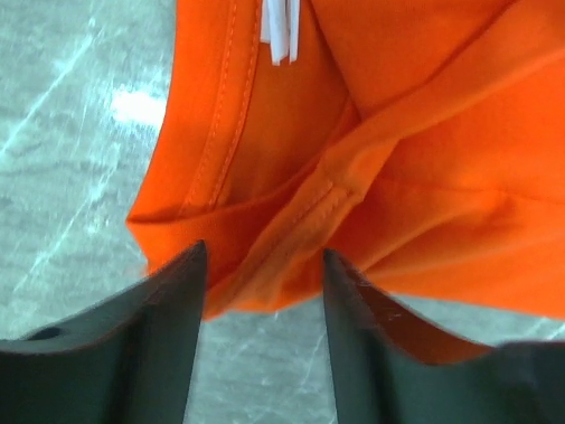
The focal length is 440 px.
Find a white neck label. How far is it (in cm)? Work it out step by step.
Pixel: (281, 9)
Edges: (263, 9), (298, 10)
Size in pixels = √((298 − 263)² + (10 − 9)²) = 35 px
Real size ≈ 1.1 cm
Depth = focal length × real size ÷ size in pixels = 440 × 1.1 ÷ 35 = 13.8 cm
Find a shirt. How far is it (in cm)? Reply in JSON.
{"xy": [462, 157], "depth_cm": 14.4}
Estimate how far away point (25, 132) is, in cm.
16.2
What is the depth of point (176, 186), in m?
0.166
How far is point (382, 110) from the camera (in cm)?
14.4
